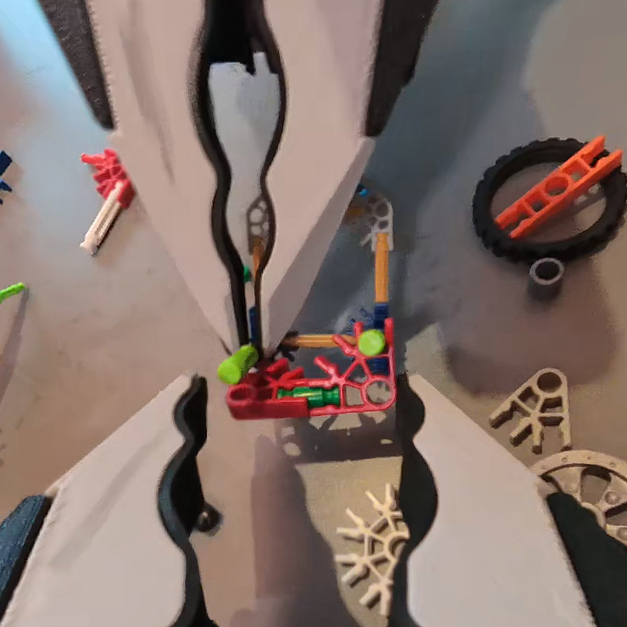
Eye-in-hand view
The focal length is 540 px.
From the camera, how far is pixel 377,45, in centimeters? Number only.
13.0
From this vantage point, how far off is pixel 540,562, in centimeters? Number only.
7.3
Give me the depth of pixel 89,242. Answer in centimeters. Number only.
23.8
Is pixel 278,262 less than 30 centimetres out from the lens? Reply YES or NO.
YES
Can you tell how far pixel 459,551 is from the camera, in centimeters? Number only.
7.5
